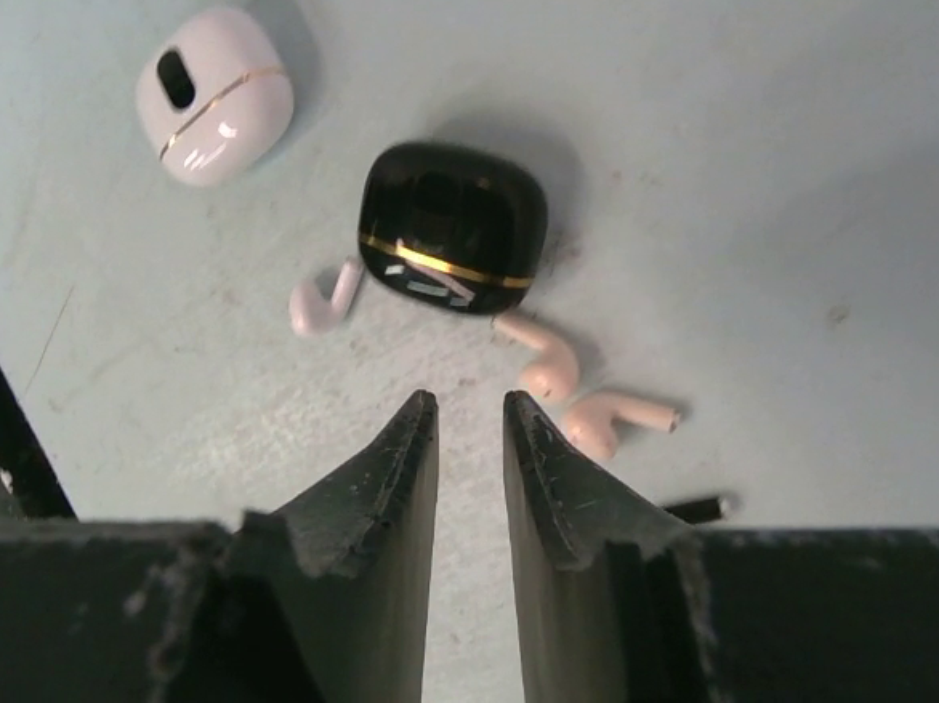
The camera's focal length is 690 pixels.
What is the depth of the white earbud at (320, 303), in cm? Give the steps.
Physical span ~ 2.5 cm
Opposite edges: (290, 319), (359, 283)
Span in the image = sqrt((359 - 290)**2 + (319 - 283)**2) = 78 px
Depth = focal length * physical span / span in the image = 690 * 2.5 / 78 = 22.1 cm
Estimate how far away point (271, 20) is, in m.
0.22
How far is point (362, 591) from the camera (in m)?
0.08
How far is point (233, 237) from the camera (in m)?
0.24
